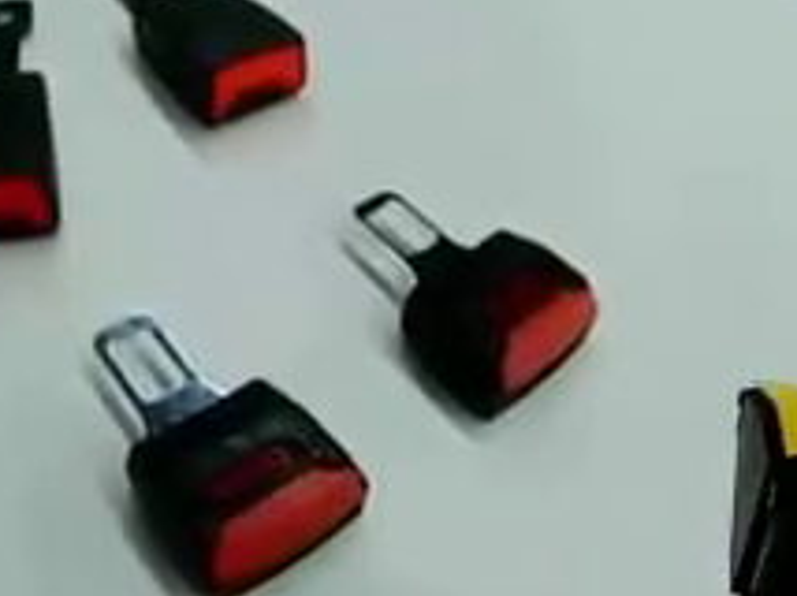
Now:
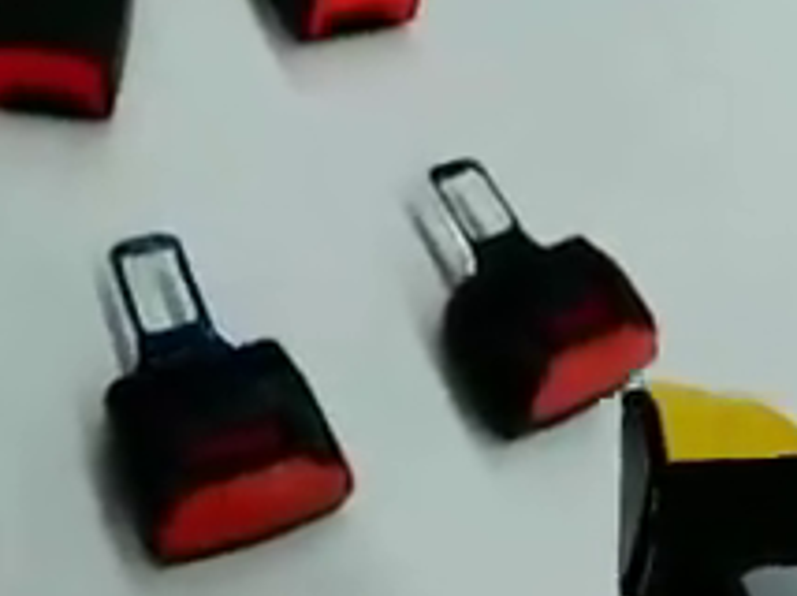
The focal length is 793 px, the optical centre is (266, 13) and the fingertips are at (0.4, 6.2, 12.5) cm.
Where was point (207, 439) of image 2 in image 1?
[226, 478]
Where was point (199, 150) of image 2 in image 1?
[143, 240]
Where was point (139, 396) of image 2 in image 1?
[154, 459]
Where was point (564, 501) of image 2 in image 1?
[554, 460]
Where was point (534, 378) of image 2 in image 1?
[497, 360]
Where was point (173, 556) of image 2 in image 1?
[226, 590]
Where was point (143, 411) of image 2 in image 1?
[162, 471]
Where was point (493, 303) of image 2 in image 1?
[440, 306]
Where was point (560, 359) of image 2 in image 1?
[515, 338]
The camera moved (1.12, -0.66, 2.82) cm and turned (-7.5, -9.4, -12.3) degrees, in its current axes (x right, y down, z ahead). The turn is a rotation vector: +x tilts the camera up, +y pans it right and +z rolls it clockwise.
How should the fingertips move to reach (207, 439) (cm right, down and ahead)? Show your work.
In image 1: (226, 478)
Lens distortion: too large to triangulate
Estimated depth: about 16.1 cm
Right of the camera: about -1.3 cm
Down from the camera: about 9.7 cm
From the fingertips = (right, down, depth) - fingertips = (-1.3, 9.7, 16.1) - (0.4, 6.2, 12.5) = (-1.7, 3.5, 3.6) cm
Would closing now pinch that exact spot? no
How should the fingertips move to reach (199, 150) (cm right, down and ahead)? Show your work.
In image 1: (143, 240)
Lens distortion: too large to triangulate
Estimated depth: about 25.8 cm
Right of the camera = (x - centre x) * depth / focal length = (199 - 266) * 25.8 / 793 = -2.2 cm
Down from the camera = (y - centre y) * depth / focal length = (150 - 13) * 25.8 / 793 = 4.5 cm
From the fingertips = (right, down, depth) - fingertips = (-2.2, 4.5, 25.8) - (0.4, 6.2, 12.5) = (-2.6, -1.7, 13.3) cm
Would closing now pinch that exact spot? no
